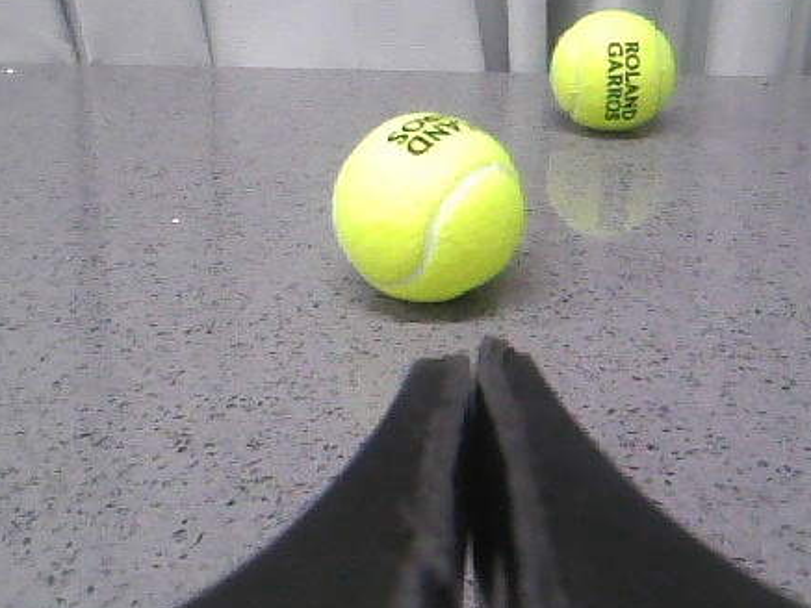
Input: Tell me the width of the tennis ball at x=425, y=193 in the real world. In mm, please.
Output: 66mm.
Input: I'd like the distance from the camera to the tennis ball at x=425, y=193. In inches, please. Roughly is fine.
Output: 12in.
